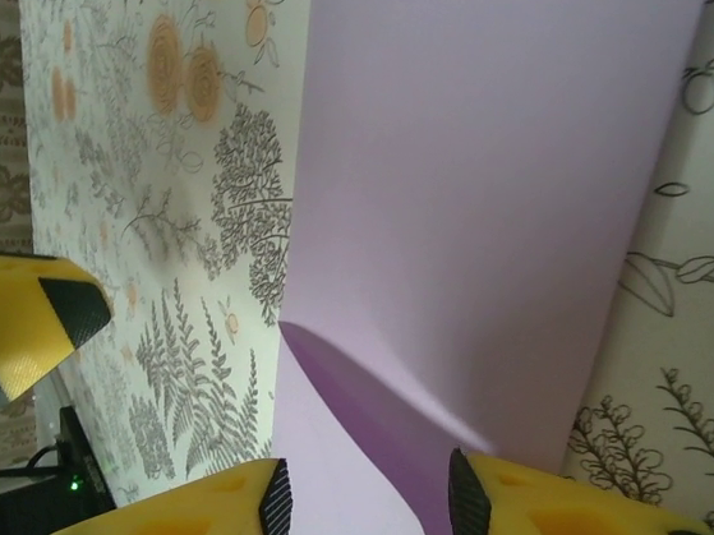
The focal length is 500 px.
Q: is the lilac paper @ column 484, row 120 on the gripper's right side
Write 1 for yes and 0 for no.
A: 1
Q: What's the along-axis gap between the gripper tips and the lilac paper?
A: To be level with the lilac paper, the gripper must still advance 1.2 inches.
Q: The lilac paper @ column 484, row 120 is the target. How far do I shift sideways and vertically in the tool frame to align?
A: The sideways and vertical offset from the gripper's axis to the lilac paper @ column 484, row 120 is 0.9 inches to the right and 2.4 inches up.
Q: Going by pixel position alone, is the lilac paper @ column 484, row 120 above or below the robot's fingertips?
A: The lilac paper @ column 484, row 120 appears above the robot's fingertips in the 2D image.
